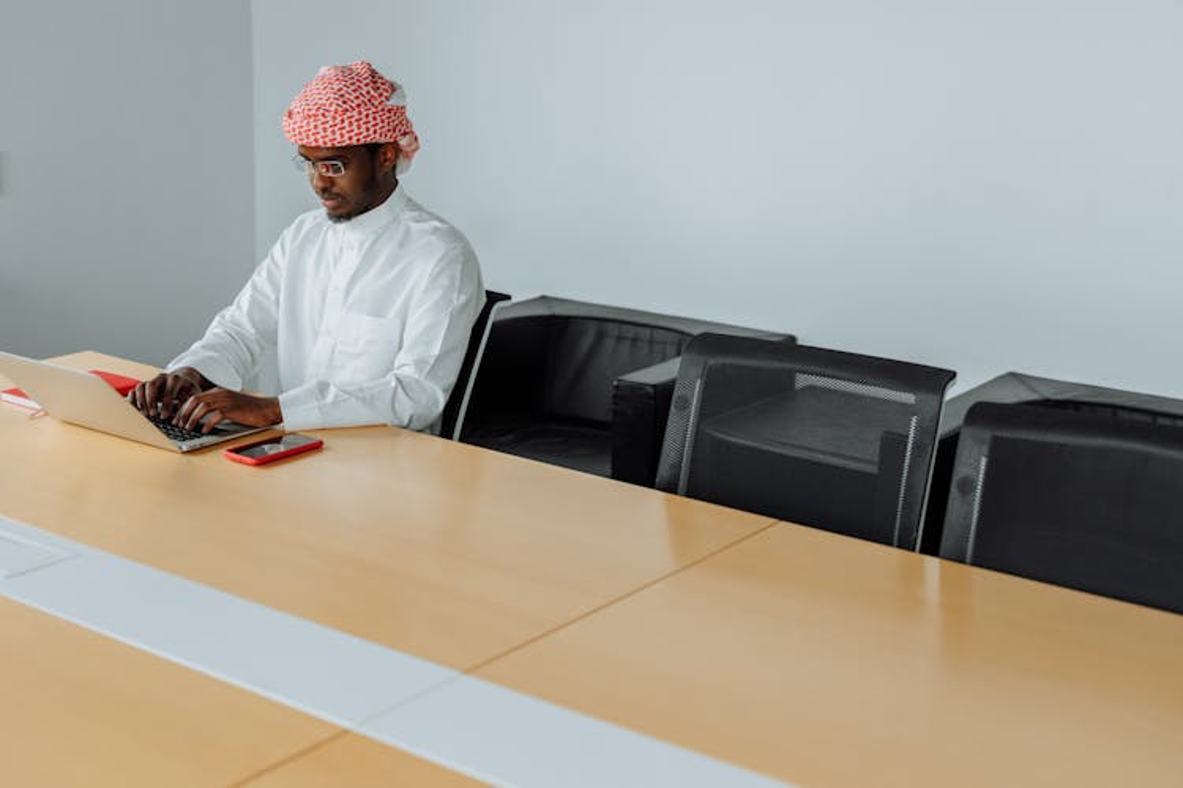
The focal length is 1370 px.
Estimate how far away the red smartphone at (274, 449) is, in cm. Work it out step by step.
Edges: (233, 461), (319, 438)
Real span across the line of sight: about 17.1 cm
Span in pixels = sqrt((319 - 233)^2 + (461 - 438)^2) = 89 px
Distance from the camera = focal length * real span / span in pixels = 1370 * 17.1 / 89 = 263.2 cm
